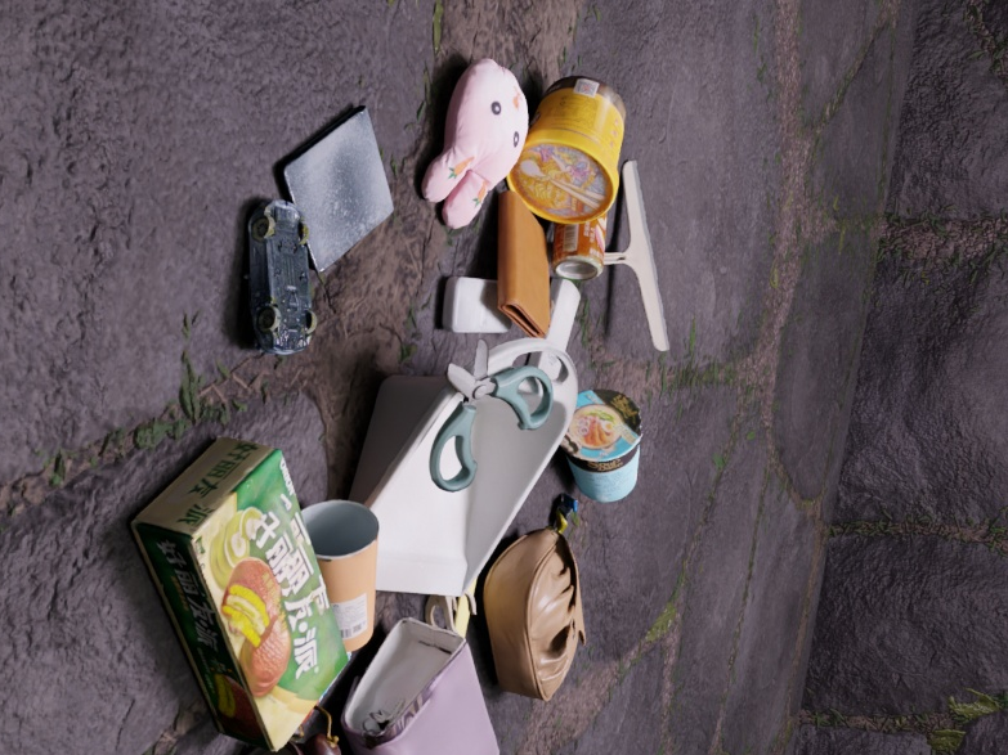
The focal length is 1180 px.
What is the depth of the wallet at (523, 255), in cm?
125.3
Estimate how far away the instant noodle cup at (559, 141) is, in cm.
125.0
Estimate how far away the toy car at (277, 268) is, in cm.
92.8
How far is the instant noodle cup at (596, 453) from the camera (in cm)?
148.4
